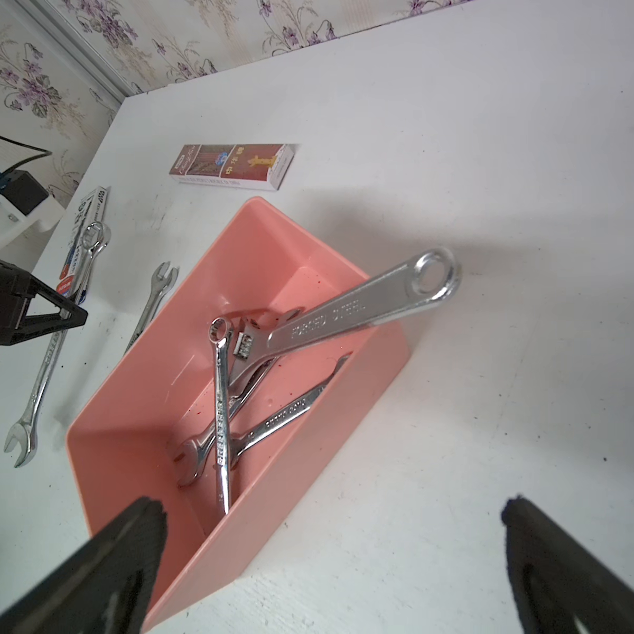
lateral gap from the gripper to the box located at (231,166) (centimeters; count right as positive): -11.4
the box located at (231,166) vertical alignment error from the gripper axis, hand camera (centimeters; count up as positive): 4.7
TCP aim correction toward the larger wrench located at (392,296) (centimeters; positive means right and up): (3.4, 1.7)
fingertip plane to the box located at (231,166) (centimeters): 39.8
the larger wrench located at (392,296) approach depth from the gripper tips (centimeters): 9.9
